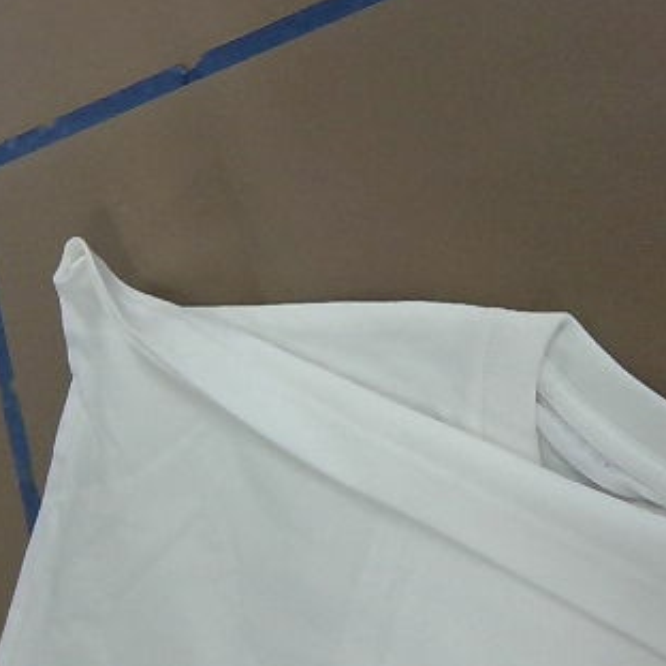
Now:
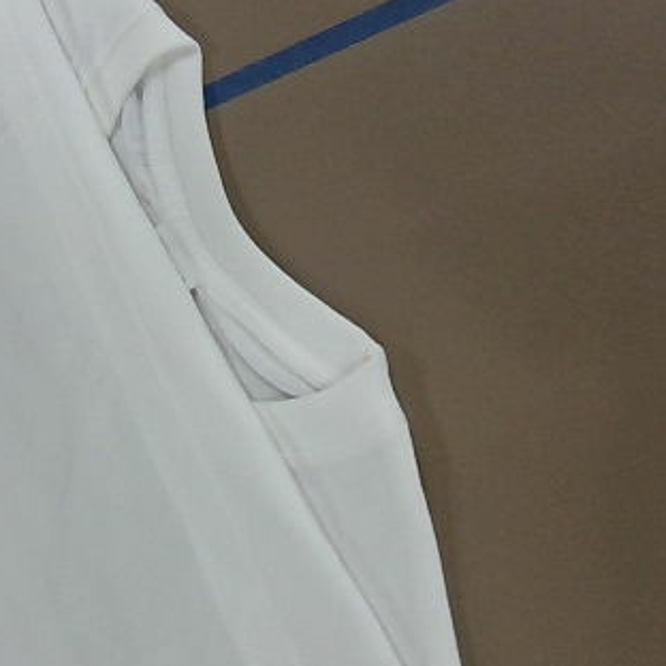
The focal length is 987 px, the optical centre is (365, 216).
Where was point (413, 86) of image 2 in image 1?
[470, 29]
